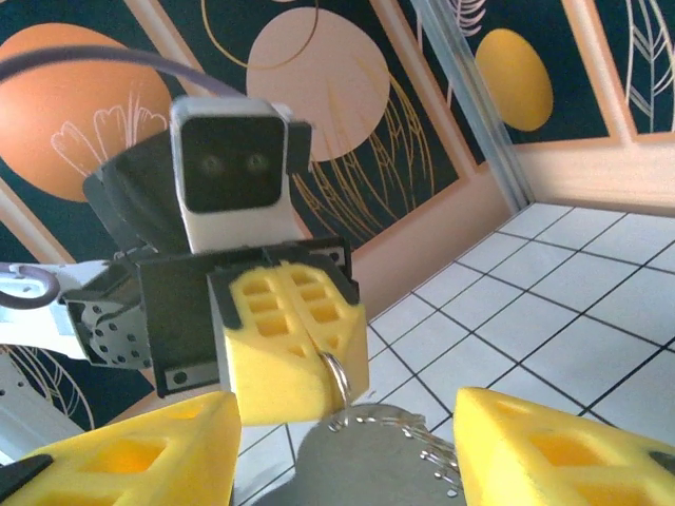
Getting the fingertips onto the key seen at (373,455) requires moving 0.8 cm right, 2.9 cm down and 1.1 cm forward.
